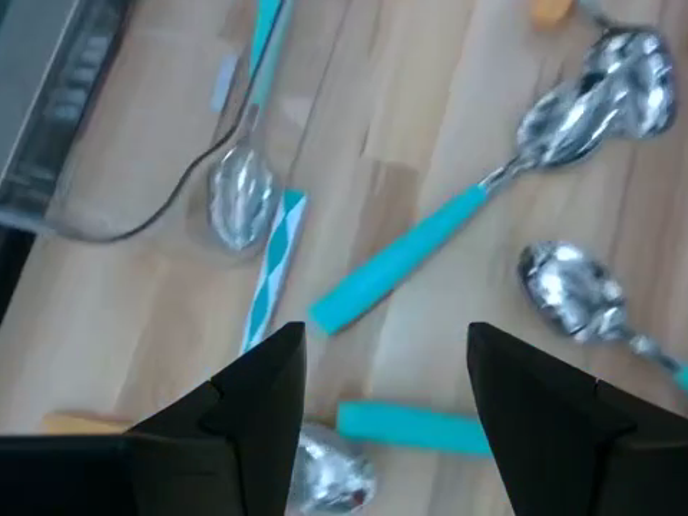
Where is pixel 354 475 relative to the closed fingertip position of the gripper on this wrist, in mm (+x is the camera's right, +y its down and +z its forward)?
(-5, 80, 103)

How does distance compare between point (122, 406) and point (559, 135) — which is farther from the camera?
point (122, 406)

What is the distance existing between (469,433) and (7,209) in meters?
0.298

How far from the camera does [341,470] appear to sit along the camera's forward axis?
0.215 metres

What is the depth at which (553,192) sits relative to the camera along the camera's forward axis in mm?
239

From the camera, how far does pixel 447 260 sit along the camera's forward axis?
24.2 centimetres

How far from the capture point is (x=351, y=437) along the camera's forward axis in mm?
225

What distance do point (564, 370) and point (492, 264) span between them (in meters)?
0.164

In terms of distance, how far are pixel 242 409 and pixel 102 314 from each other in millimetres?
244

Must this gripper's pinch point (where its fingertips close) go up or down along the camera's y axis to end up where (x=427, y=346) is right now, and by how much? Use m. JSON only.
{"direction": "down", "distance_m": 0.024}

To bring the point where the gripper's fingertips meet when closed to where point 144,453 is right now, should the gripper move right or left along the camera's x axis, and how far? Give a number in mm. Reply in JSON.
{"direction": "left", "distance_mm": 26}

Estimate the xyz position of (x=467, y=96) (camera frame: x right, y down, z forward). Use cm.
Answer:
(6.9, -9.0, 25.8)

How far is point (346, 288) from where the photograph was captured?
0.237m

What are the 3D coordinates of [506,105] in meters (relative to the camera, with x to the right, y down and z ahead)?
(0.089, -0.083, 0.253)

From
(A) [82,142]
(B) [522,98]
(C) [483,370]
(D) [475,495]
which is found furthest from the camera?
(A) [82,142]

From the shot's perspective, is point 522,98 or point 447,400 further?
point 522,98

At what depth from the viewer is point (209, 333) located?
10.14 inches

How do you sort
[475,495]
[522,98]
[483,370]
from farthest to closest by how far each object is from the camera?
[522,98], [475,495], [483,370]

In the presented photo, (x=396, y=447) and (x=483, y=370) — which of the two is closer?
(x=483, y=370)

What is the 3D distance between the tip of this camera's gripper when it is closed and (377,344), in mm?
132

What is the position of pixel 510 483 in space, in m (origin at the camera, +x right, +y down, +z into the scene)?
(0.031, 0.042, 0.085)

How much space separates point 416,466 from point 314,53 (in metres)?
0.238

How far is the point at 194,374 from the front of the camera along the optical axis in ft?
0.834

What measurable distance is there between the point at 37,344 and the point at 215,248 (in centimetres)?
12.5

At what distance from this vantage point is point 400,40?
0.895ft

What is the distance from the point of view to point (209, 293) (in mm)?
262
